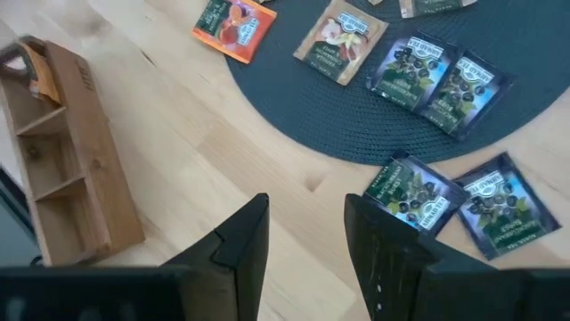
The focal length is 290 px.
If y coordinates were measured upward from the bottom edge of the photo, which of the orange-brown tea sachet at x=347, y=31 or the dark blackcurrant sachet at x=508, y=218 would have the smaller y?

the dark blackcurrant sachet

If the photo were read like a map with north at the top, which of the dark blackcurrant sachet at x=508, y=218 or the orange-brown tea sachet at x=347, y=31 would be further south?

the dark blackcurrant sachet

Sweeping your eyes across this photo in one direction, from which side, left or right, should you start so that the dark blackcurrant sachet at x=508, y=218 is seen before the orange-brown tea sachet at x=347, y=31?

right

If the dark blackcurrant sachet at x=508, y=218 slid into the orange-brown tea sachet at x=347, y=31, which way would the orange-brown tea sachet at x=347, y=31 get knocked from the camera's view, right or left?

left

